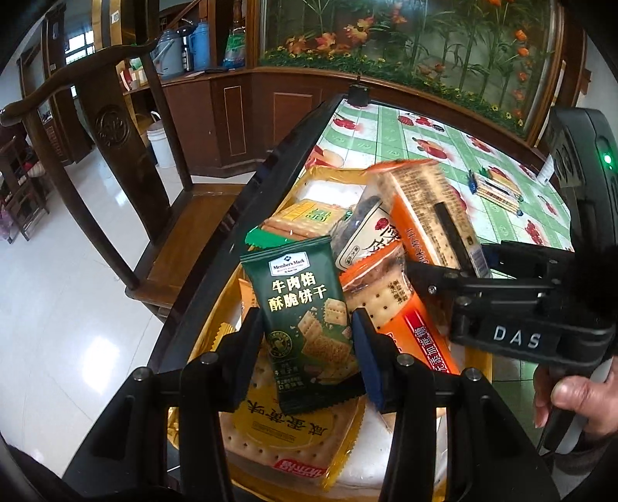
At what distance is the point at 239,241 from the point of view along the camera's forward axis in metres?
0.22

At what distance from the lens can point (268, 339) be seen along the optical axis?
11.2 centimetres

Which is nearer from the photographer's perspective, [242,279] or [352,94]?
[242,279]

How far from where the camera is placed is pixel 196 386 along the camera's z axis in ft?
0.20

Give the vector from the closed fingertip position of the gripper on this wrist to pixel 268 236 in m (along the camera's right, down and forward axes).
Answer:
(-0.027, -0.048, 0.039)

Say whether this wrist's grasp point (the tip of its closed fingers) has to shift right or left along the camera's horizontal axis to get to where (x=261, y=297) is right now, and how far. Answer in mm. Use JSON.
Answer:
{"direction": "left", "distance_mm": 23}

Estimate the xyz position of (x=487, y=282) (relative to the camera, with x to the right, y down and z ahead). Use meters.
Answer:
(0.083, 0.013, 0.085)

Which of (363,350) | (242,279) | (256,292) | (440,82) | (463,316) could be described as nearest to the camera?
(463,316)

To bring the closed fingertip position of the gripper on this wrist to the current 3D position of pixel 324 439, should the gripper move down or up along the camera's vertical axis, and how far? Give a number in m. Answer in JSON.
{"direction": "down", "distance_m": 0.068}

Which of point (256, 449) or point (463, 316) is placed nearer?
point (463, 316)

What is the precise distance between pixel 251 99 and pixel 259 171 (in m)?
1.19

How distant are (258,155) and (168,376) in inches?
63.08

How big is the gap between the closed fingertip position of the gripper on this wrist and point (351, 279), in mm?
33

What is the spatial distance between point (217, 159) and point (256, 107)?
16.48 inches

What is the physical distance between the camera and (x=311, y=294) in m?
0.12

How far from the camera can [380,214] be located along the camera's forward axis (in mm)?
148

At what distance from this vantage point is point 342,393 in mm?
104

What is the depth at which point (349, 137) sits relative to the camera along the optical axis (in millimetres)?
391

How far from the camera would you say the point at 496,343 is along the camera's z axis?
0.206ft

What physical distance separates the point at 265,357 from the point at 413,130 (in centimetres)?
55.8

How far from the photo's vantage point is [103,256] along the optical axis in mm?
342

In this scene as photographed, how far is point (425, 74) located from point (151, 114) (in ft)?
6.13

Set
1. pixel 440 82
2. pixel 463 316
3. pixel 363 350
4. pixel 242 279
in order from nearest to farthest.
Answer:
1. pixel 463 316
2. pixel 363 350
3. pixel 242 279
4. pixel 440 82

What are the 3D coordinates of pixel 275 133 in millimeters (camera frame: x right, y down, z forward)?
(-193, -747, 1326)

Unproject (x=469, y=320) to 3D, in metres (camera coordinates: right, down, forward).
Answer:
(0.061, 0.025, 0.072)

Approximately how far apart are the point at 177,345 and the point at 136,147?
481 millimetres

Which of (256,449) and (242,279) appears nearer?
(256,449)
